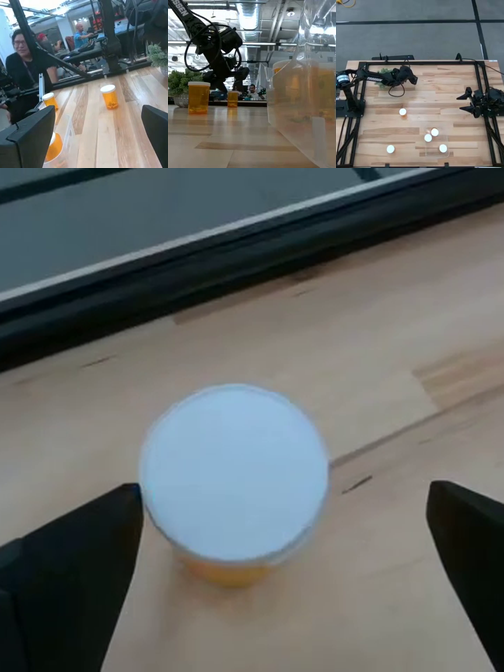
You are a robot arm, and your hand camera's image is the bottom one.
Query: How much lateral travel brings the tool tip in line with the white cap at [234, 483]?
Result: left: 0.5in
